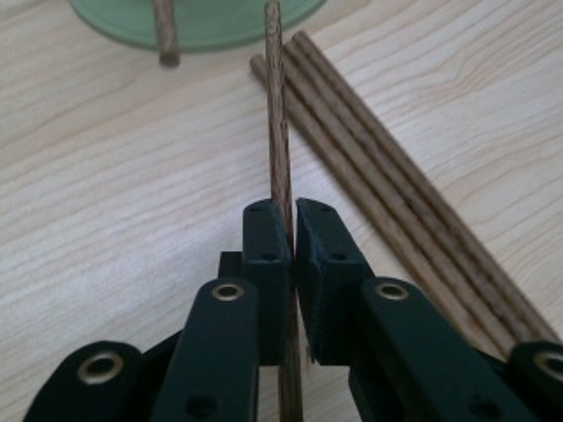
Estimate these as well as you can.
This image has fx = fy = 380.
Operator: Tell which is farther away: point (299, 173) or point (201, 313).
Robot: point (299, 173)
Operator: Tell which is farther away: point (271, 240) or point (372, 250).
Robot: point (372, 250)
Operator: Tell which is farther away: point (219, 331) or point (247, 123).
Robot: point (247, 123)
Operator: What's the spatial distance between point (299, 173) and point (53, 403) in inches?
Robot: 7
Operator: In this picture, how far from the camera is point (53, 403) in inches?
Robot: 2
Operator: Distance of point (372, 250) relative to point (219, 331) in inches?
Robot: 5
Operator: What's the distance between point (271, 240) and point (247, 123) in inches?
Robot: 6
